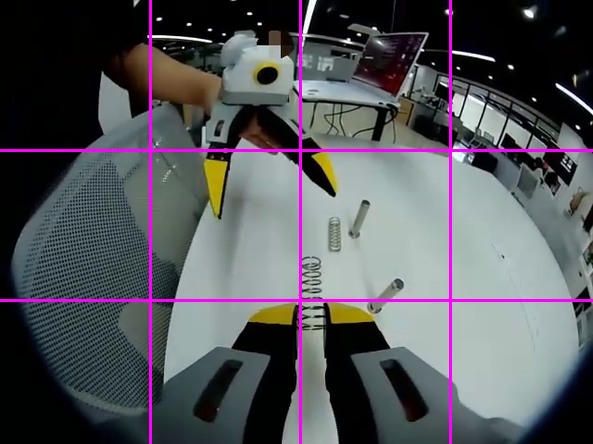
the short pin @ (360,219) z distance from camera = 25 centimeters
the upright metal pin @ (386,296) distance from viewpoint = 17 centimeters
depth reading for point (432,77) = 373 centimeters
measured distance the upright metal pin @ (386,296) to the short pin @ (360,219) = 11 centimeters
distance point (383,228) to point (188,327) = 29 centimeters
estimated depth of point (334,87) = 50 centimeters
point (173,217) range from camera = 23 centimeters
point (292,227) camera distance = 28 centimeters
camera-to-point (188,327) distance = 15 centimeters
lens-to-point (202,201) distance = 30 centimeters
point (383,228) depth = 29 centimeters
